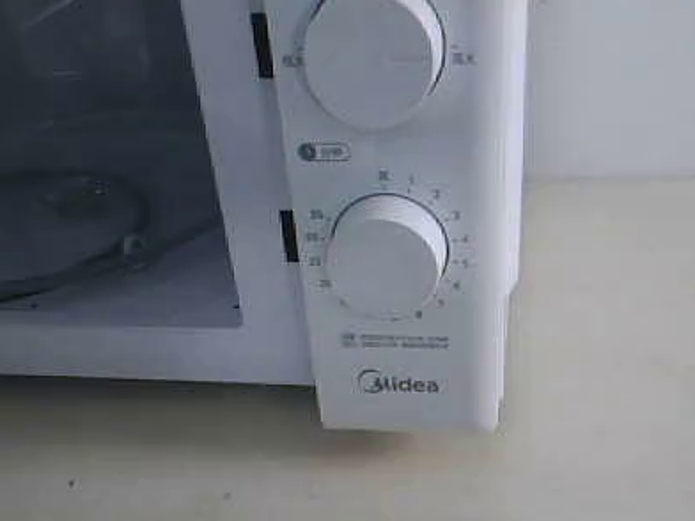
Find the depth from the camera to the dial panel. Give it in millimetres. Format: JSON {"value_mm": 323}
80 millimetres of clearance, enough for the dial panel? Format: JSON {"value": true}
